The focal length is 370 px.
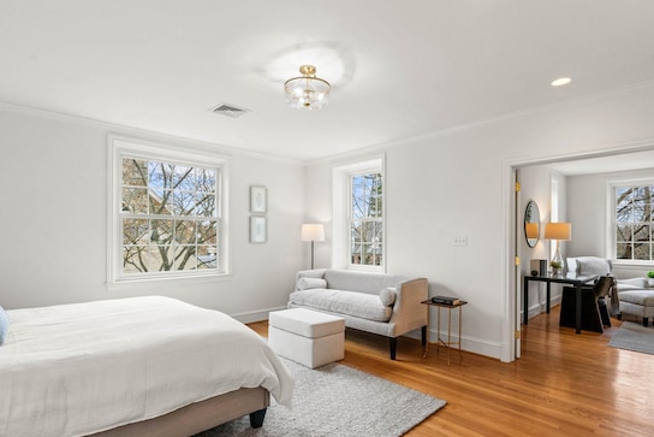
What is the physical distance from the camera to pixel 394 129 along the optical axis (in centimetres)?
424

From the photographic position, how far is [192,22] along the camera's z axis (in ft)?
7.12

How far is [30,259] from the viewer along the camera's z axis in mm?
3559

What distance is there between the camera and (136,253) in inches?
174

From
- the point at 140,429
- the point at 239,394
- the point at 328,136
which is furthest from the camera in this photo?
the point at 328,136

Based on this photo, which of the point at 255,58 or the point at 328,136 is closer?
the point at 255,58

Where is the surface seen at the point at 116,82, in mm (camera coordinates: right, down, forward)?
(-1683, -1078, 2995)

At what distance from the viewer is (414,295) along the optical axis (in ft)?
12.9

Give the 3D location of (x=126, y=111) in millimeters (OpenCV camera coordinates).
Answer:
(-1963, -1043, 3671)

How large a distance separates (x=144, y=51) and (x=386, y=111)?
6.95ft

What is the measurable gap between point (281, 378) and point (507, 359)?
2.48 m

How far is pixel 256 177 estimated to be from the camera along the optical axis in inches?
213

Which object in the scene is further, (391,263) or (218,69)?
(391,263)

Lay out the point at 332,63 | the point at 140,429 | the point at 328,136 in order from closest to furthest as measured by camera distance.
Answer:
the point at 140,429, the point at 332,63, the point at 328,136

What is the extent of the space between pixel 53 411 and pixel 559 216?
7.84 m

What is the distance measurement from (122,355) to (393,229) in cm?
347

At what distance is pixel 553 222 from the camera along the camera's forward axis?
6.43 metres

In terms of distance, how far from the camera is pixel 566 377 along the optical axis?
10.6 ft

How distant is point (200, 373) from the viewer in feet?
6.76

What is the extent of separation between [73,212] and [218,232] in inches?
67.5

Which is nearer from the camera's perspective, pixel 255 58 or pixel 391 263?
pixel 255 58

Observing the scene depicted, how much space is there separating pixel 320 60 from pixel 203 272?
11.0ft

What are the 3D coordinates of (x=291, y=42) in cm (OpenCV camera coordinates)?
(-22, -111, 238)
